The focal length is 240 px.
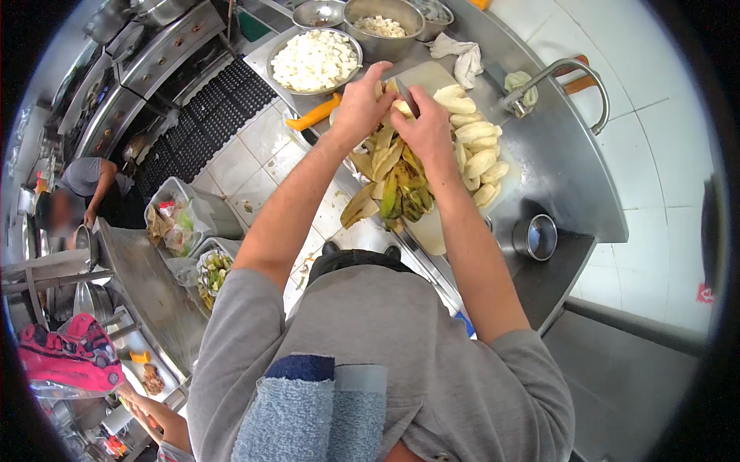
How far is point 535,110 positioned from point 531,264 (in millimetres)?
579

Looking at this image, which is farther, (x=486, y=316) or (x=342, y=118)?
(x=342, y=118)

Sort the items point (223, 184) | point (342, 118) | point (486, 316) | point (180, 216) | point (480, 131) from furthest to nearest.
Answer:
point (223, 184)
point (180, 216)
point (480, 131)
point (342, 118)
point (486, 316)

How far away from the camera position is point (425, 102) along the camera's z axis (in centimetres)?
28.8

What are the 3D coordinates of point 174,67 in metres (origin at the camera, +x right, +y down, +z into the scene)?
(-1.033, -0.929, 0.755)

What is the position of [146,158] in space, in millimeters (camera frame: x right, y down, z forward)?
(-1537, -547, 1122)

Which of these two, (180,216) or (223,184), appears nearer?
(180,216)

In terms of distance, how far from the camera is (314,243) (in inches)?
50.76

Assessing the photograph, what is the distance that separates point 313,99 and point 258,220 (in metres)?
0.361

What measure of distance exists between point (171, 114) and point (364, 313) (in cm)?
178.3

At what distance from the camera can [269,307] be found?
24.6 centimetres

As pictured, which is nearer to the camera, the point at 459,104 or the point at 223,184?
the point at 459,104

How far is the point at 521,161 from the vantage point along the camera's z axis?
68.1cm

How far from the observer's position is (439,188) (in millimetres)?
329

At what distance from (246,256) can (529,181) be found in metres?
0.927

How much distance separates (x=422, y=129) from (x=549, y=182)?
672mm

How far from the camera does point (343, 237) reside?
1274 mm

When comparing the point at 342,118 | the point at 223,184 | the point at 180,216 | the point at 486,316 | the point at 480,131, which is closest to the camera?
the point at 486,316

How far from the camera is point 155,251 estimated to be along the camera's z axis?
2.522 feet

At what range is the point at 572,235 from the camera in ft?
2.126

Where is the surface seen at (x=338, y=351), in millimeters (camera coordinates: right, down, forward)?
(-22, 121, 220)

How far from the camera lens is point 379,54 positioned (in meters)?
0.440

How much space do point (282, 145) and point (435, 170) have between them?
1187 millimetres
